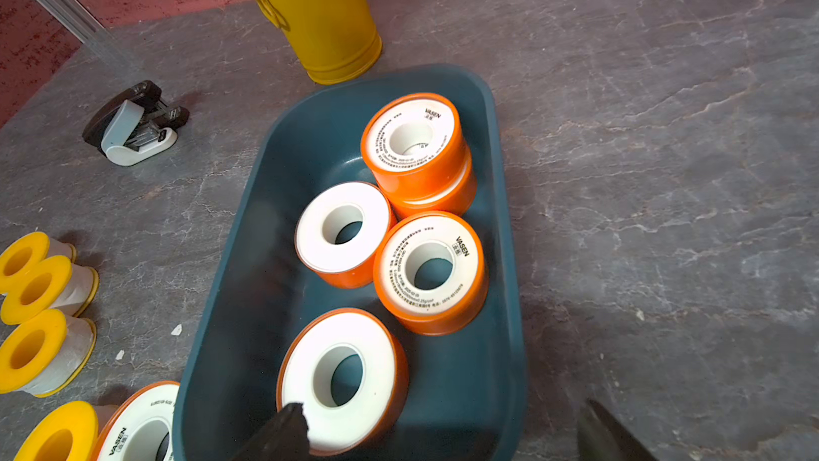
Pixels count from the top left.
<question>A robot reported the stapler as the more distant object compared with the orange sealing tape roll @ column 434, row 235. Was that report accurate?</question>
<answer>yes</answer>
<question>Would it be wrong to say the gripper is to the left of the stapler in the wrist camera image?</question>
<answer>yes</answer>
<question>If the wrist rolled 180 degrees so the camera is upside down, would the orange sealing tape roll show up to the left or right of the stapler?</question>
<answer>left</answer>
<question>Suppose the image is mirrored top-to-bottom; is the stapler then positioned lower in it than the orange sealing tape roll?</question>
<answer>yes</answer>
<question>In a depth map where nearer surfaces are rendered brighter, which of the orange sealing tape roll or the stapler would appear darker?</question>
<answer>the stapler</answer>
